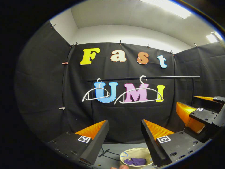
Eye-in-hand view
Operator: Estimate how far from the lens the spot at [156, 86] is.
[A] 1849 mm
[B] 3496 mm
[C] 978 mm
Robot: C
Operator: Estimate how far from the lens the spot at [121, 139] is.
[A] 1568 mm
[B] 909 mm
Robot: B
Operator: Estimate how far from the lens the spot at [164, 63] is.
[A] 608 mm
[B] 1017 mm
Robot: B
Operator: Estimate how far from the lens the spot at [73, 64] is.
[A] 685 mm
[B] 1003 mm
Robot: B
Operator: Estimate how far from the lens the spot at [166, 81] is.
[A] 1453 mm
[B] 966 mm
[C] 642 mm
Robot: B
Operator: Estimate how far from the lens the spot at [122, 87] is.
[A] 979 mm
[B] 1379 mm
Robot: A
